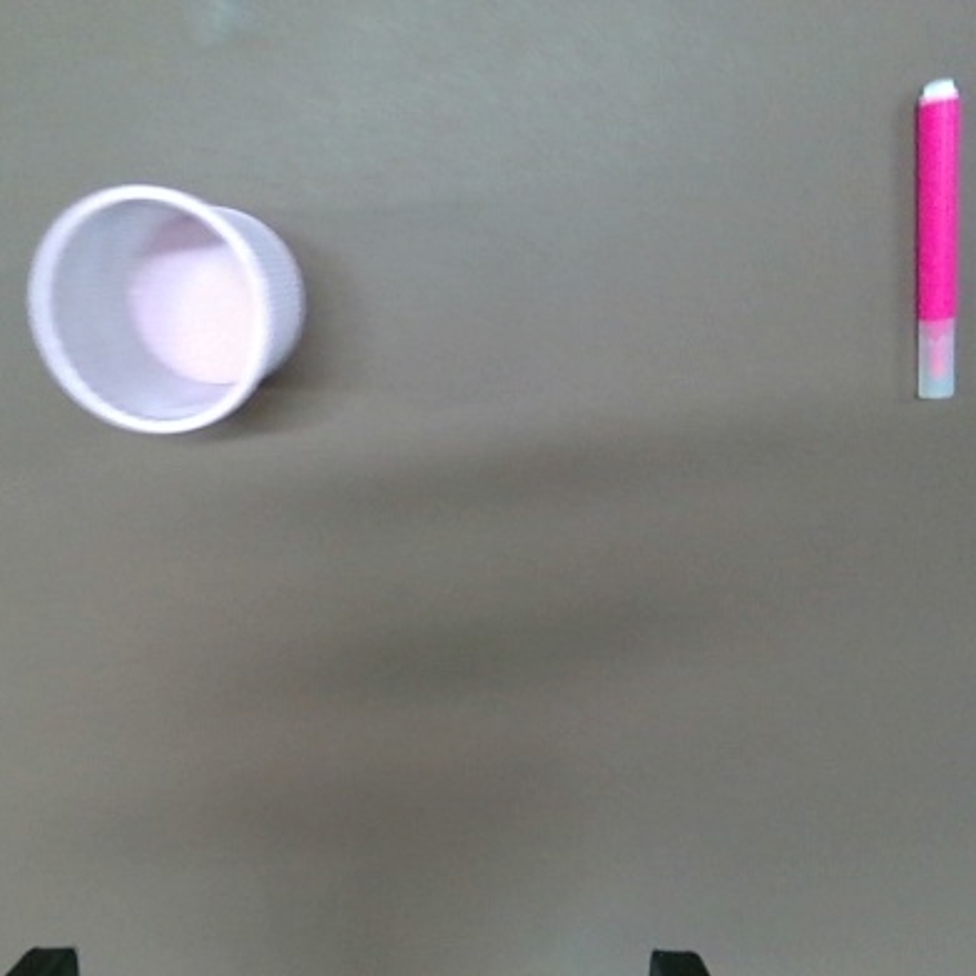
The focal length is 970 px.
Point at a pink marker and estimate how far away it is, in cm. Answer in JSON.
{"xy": [937, 100], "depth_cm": 38.7}
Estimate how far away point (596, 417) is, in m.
0.446
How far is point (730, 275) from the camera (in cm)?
42.1
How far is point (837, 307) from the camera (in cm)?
42.4
